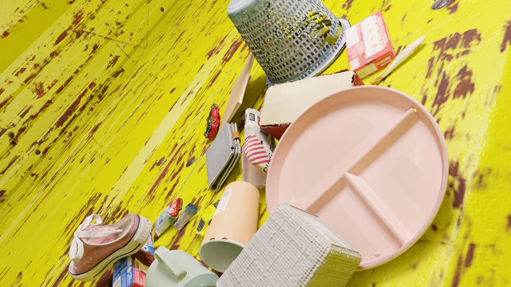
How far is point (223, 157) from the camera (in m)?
0.718
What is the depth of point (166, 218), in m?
0.719
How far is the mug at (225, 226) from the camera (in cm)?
54.4
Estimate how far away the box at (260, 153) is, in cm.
63.9
